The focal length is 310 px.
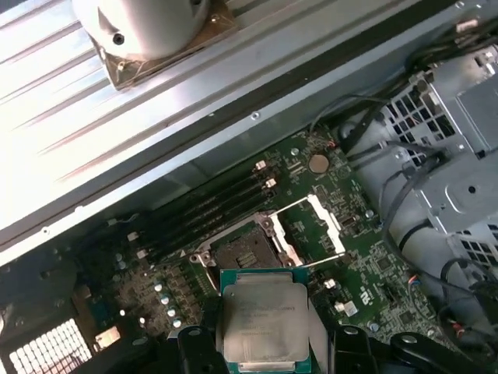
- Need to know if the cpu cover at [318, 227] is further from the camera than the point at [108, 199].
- Yes
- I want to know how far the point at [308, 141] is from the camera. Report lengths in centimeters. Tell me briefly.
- Approximately 32.7 cm.
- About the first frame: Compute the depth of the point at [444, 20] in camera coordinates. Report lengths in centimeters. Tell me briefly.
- 18.7 cm from the camera.
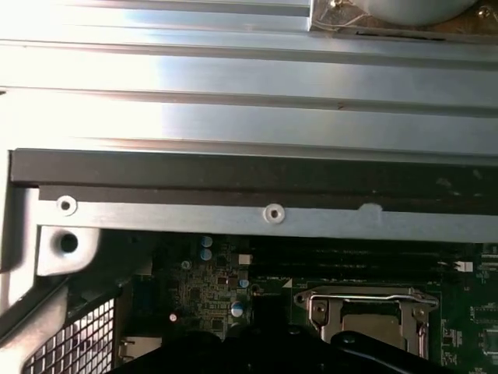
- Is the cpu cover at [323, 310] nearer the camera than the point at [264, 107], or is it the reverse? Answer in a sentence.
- That would be the cpu cover at [323, 310].
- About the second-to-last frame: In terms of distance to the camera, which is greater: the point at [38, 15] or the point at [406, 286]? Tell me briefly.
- Probably the point at [38, 15].
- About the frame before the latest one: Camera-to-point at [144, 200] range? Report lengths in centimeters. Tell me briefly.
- Depth: 28.3 cm.
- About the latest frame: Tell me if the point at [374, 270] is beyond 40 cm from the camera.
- No
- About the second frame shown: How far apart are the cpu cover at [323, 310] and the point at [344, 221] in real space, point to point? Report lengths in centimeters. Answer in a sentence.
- I get 16.0 cm.
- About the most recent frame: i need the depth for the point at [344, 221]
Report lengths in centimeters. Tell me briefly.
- Roughly 7.4 cm.
